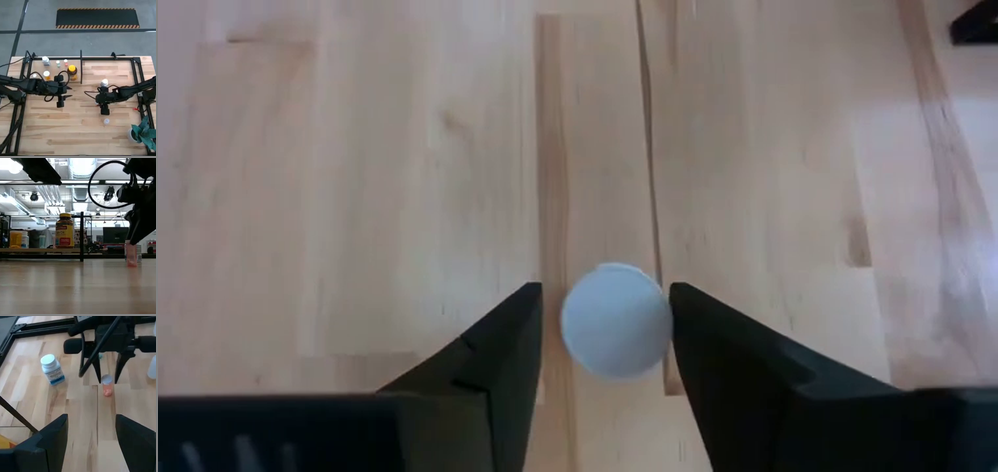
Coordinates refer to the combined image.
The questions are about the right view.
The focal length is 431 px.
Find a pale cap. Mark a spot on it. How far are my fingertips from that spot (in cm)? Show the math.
Where the fingertips would meet: at (619, 307), depth ≈ 10.9 cm
Pale cap: at (614, 320), depth ≈ 10.2 cm
Ahead = object depth - fingertip depth = 10.2 - 10.9 = -0.7 cm
Right of the fingertips ≈ -0.2 cm
Down from the fingertips ≈ 0.2 cm
Distance = √(ahead² + right² + down²) = √((-0.7)² + (-0.2)² + 0.2²) = 0.8 cm
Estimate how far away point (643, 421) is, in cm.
15.4
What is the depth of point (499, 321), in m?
0.081
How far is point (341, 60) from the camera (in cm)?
17.3
